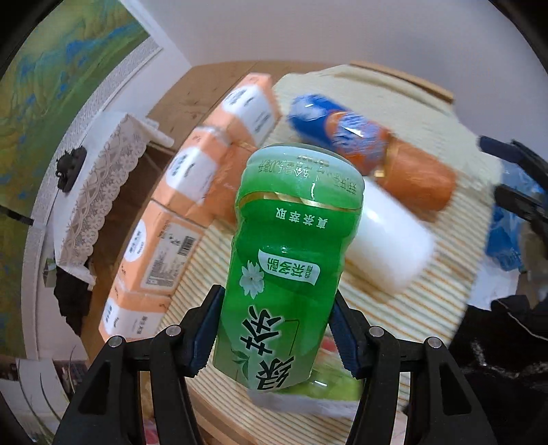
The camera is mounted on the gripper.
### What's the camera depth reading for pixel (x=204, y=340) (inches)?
Looks like 3.0 inches.

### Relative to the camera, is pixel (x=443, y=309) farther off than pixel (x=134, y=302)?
nope

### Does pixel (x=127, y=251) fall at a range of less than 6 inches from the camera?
nope

